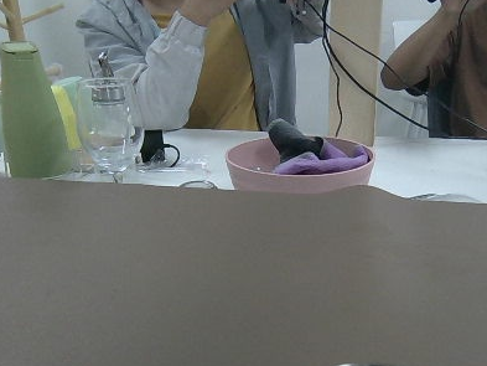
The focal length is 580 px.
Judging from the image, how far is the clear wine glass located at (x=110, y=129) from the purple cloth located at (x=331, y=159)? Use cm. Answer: 27.3
